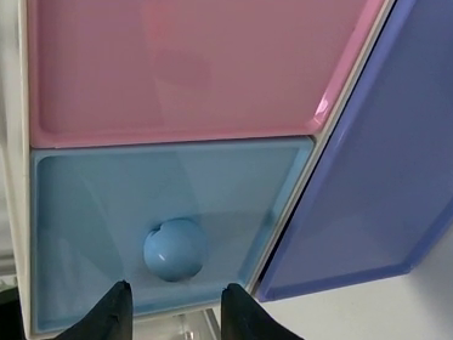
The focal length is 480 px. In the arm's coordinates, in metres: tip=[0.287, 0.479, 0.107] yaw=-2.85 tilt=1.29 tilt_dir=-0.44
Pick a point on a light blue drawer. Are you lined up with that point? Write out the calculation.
Light blue drawer: pixel (92, 228)
Where the gripper would land if lowered straight down: (208, 287)
Error right in the picture ≈ 0.010 m (as if seen from straight overhead; perspective puts the point's pixel left of the landing spot)
Error up in the picture ≈ 0.023 m
Picture right, in the arm's axes = (cos(yaw), sin(yaw)) = (cos(-2.85), sin(-2.85)) = (-0.958, -0.287)
Picture up, in the arm's axes = (-sin(yaw), cos(yaw)) = (0.287, -0.958)
Move = error right × picture right + error up × picture up = 0.010 × (-0.958, -0.287) + 0.023 × (0.287, -0.958) = (-0.003, -0.025) m
Target = tip + move = (0.287, 0.479) + (-0.003, -0.025) = (0.284, 0.454) m
Distance to move = √((-0.003)² + (-0.025)²) = 0.025 m
Lined up (within 0.02 m)? 0.025 ≥ 0.02, so no
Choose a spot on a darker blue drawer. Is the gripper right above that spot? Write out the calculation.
Darker blue drawer: pixel (420, 156)
Where the gripper would land if lowered straight down: (208, 287)
Error right in the picture ≈ 0.027 m
Error up in the picture ≈ 0.041 m
Picture right, in the arm's axes = (cos(yaw), sin(yaw)) = (cos(-2.85), sin(-2.85)) = (-0.958, -0.287)
Picture up, in the arm's axes = (-sin(yaw), cos(yaw)) = (0.287, -0.958)
Move = error right × picture right + error up × picture up = 0.027 × (-0.958, -0.287) + 0.041 × (0.287, -0.958) = (-0.014, -0.047) m
Target = tip + move = (0.287, 0.479) + (-0.014, -0.047) = (0.273, 0.432) m
Distance to move = √((-0.014)² + (-0.047)²) = 0.049 m
Lined up (within 0.02 m)? 0.049 ≥ 0.02, so no
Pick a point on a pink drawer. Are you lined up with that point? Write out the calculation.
Pink drawer: pixel (190, 34)
Where the gripper would land if lowered straight down: (208, 287)
Error right in the picture ≈ 0.042 m (as if seen from straight overhead; perspective puts the point's pixel left of the landing spot)
Error up in the picture ≈ 0.067 m
Picture right, in the arm's axes = (cos(yaw), sin(yaw)) = (cos(-2.85), sin(-2.85)) = (-0.958, -0.287)
Picture up, in the arm's axes = (-sin(yaw), cos(yaw)) = (0.287, -0.958)
Move = error right × picture right + error up × picture up = 0.042 × (-0.958, -0.287) + 0.067 × (0.287, -0.958) = (-0.021, -0.076) m
Target = tip + move = (0.287, 0.479) + (-0.021, -0.076) = (0.266, 0.403) m
Distance to move = √((-0.021)² + (-0.076)²) = 0.079 m
Lined up (within 0.02 m)? 0.079 ≥ 0.02, so no
